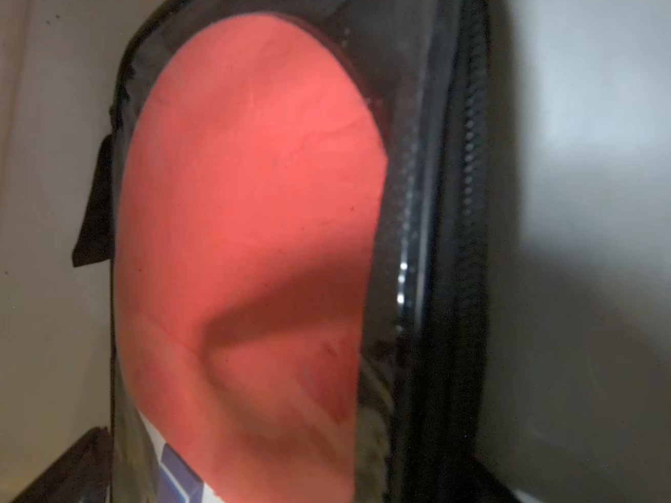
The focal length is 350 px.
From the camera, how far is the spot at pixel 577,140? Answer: 3.1 inches
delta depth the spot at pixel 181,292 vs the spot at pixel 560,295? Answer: 0.9 inches
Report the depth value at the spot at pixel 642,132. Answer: 2.8 inches
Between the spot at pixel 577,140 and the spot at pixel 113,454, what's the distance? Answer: 4.8 inches
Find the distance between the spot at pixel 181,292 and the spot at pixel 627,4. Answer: 4.7 inches
